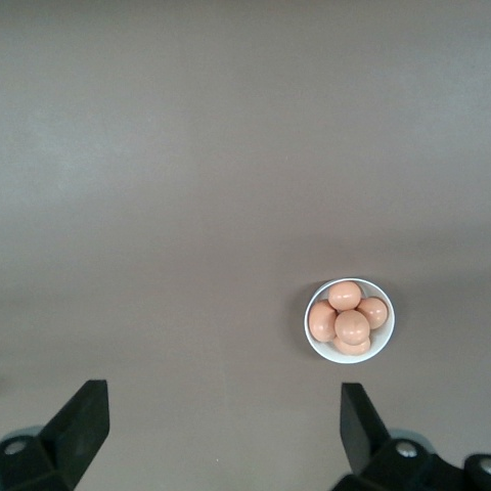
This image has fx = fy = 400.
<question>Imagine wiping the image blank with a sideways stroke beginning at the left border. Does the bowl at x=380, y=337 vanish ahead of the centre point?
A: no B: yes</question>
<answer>A</answer>
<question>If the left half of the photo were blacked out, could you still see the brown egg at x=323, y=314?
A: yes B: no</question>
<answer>A</answer>
